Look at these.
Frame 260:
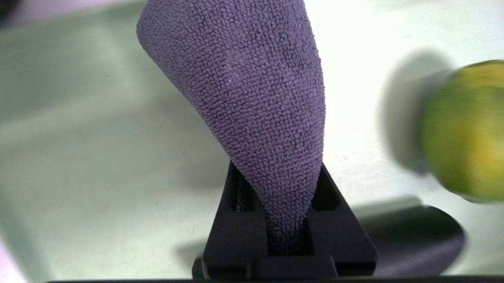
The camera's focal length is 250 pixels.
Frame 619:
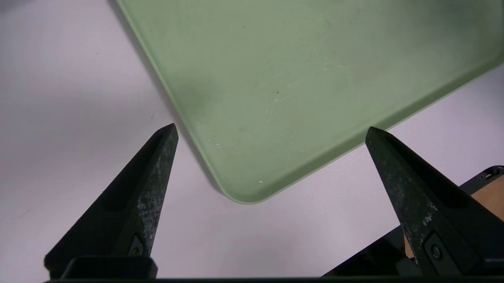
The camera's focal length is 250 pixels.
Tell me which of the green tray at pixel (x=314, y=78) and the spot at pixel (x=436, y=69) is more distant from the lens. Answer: The more distant is the spot at pixel (x=436, y=69).
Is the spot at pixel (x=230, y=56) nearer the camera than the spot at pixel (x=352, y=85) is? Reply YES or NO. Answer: YES
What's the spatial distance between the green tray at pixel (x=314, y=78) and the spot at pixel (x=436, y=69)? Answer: That's roughly 15.6 cm.
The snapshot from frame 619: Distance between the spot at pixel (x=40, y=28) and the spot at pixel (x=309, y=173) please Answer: Straight line: 25.3 cm.
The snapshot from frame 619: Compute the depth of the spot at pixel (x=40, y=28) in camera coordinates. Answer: That's 18.2 cm.
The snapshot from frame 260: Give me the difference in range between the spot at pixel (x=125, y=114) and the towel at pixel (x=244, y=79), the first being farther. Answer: The spot at pixel (x=125, y=114) is 8.2 cm farther back.
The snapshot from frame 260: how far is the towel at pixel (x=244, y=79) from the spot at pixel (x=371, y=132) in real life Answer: Estimated: 14.0 cm.
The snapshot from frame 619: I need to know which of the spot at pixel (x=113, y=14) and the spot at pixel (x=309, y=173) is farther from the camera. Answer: The spot at pixel (x=309, y=173), by depth.
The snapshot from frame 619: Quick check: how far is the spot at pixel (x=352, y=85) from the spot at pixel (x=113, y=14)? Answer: It's about 22.3 cm.
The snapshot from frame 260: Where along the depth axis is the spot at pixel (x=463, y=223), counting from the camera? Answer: Roughly 20.9 cm.
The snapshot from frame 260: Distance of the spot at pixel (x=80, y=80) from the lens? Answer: I'd estimate 14.8 cm.
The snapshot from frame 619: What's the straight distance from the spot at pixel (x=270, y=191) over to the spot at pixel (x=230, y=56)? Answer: It comes to 13.5 cm.
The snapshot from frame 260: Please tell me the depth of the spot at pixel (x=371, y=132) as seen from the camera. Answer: Somewhere near 18.1 cm.
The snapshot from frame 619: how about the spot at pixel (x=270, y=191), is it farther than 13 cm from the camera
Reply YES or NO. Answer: YES
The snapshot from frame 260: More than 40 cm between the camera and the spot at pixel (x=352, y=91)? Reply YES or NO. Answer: NO
